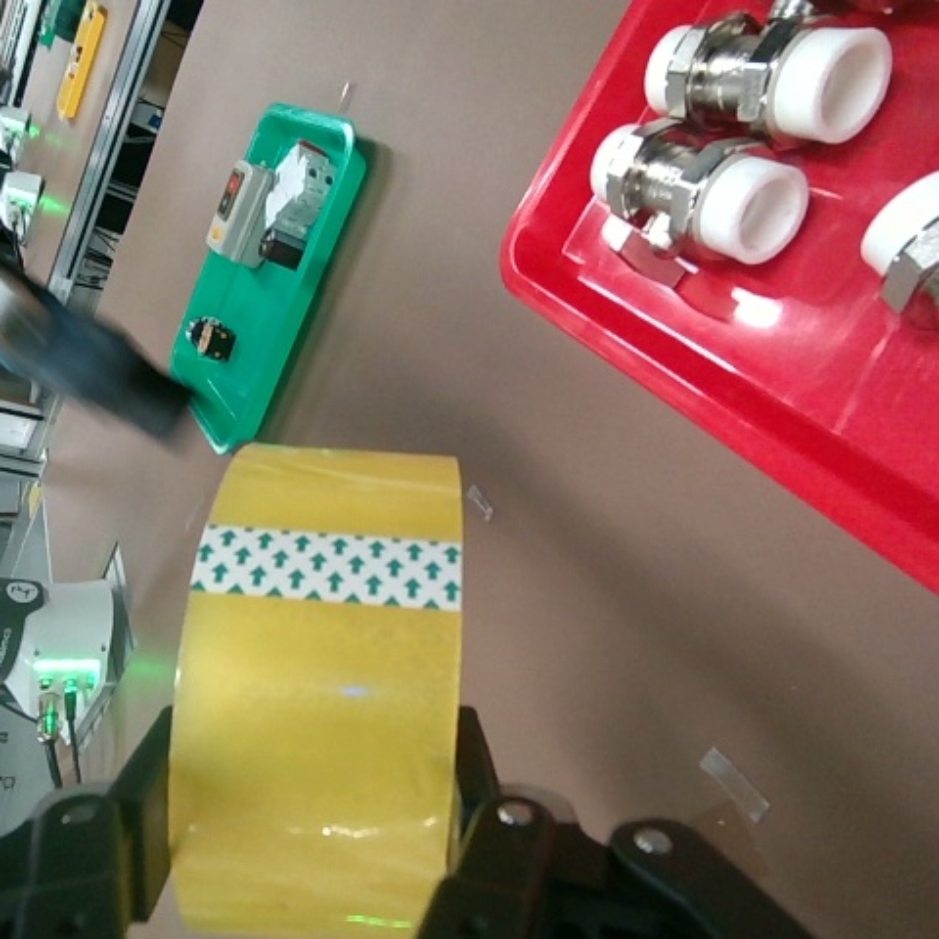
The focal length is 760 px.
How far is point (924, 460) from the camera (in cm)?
27.4
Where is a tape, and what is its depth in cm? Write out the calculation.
Location: (317, 685)
Endpoints: (179, 687), (456, 699)
Span in the image = sqrt((456 - 179)**2 + (699 - 687)**2) = 277 px
Physical span ~ 5.0 cm
Distance from the camera = focal length * physical span / span in the image = 760 * 5.0 / 277 = 13.7 cm
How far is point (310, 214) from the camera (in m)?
0.70
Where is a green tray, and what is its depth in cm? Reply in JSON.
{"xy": [261, 304], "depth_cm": 79.4}
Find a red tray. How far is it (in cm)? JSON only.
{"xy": [844, 400], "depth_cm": 30.2}
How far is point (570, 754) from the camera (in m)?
0.38
